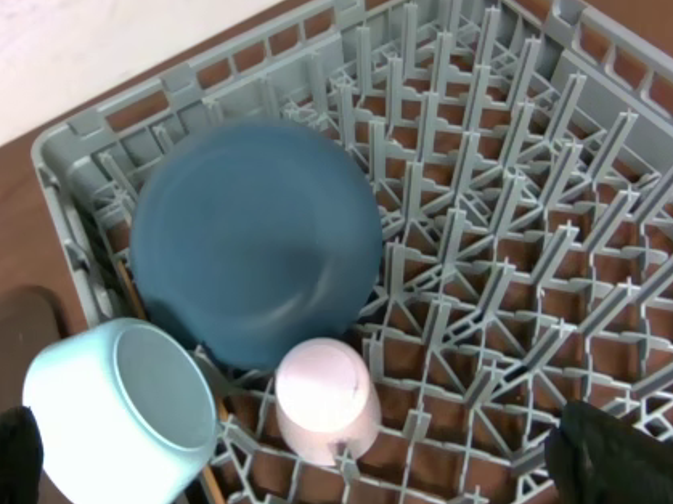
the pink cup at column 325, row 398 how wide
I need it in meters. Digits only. 0.061
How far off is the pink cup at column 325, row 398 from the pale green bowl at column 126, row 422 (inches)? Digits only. 4.4
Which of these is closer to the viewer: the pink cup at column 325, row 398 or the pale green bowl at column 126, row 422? pale green bowl
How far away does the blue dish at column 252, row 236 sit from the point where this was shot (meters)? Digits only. 0.361
